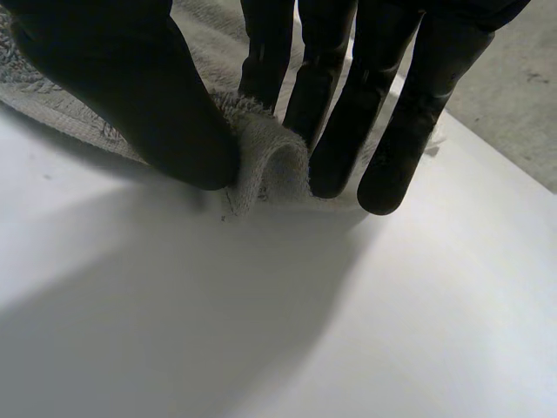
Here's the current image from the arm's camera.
1. Which is the far one, point column 526, row 204 or point column 540, row 84?
That would be point column 540, row 84.
2. Measure how far point column 473, row 107 and point column 526, row 204 are from each other. (Unit: m)
I'd say 0.198 m.
3. In this picture, how far from the camera is point column 531, row 199? (Unit: m)
Looks like 0.446 m.
4. For this image, determine the depth of point column 521, row 112. (Unit: m)
It's 0.515 m away.
5. Checking: how far is point column 524, row 90 from my camera right now? (Unit: m)
About 0.505 m.
6. Roughly how far is point column 521, row 112 from point column 531, row 199 in the actual scene? (Unit: m)
approx 0.155 m
7. Please report the distance between the lens and point column 473, row 107. (Unit: m)
It's 0.546 m away.
